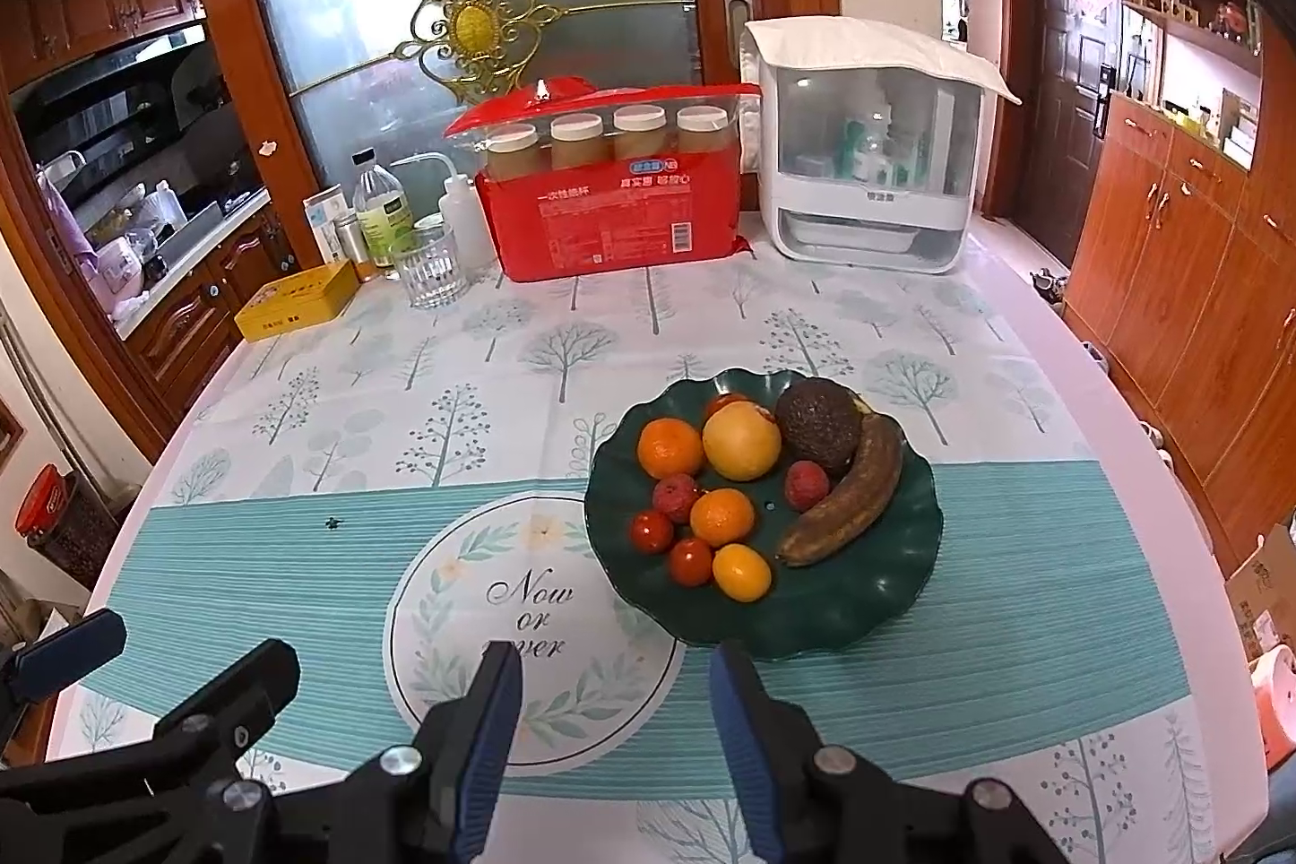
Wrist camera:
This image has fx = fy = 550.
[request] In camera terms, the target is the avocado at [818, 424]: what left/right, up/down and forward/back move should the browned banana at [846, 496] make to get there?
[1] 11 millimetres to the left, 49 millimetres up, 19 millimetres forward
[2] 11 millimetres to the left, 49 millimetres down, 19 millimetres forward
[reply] 1
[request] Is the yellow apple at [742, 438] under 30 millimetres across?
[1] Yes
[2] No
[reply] 2
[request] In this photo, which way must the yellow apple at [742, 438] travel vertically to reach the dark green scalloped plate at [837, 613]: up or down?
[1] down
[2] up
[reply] 1
